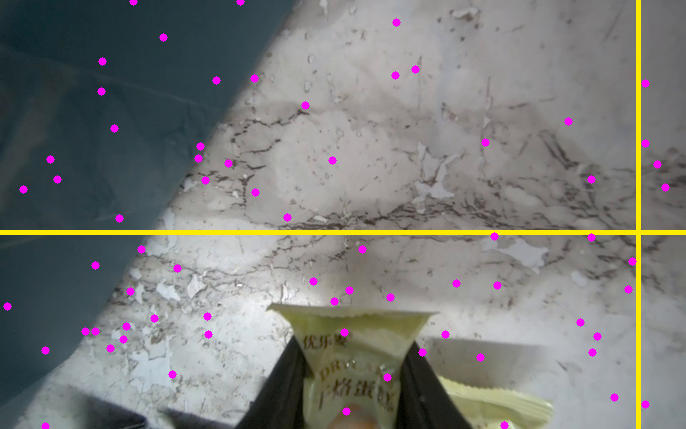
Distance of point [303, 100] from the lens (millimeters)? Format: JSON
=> {"value_mm": 107}
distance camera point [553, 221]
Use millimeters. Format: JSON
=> {"value_mm": 113}
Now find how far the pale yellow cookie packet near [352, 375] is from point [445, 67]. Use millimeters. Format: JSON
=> {"value_mm": 117}
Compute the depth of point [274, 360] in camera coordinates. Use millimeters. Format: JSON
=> {"value_mm": 130}
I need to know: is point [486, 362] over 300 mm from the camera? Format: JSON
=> {"value": false}
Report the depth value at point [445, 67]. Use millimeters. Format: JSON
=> {"value_mm": 103}
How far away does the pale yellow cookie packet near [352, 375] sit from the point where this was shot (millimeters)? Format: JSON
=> {"value_mm": 76}
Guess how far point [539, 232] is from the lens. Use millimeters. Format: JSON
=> {"value_mm": 114}
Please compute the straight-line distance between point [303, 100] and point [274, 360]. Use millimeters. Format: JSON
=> {"value_mm": 125}
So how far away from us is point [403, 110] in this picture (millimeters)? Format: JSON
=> {"value_mm": 106}
